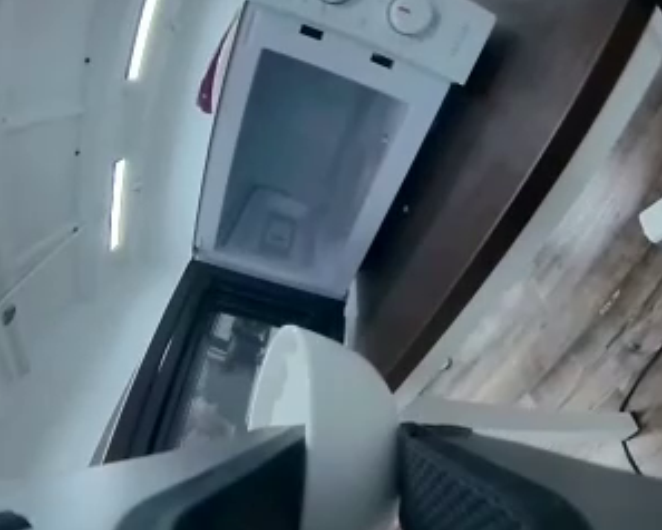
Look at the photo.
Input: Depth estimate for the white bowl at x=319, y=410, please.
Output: I'd say 4 inches.
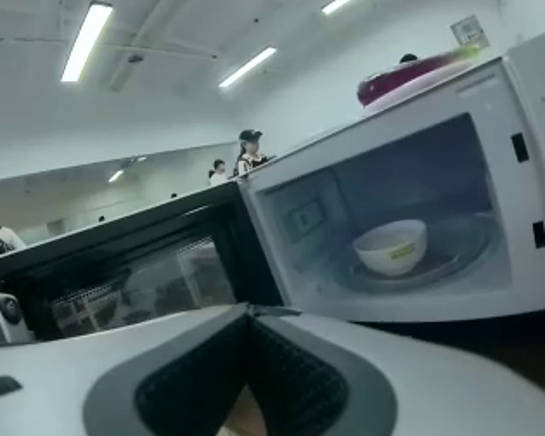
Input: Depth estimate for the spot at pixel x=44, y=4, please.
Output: I'd say 62 inches.
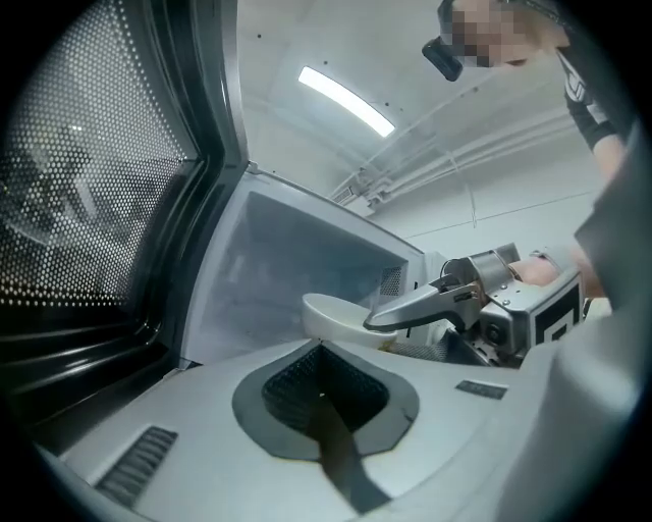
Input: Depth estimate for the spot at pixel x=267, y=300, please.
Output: I'd say 16 inches.
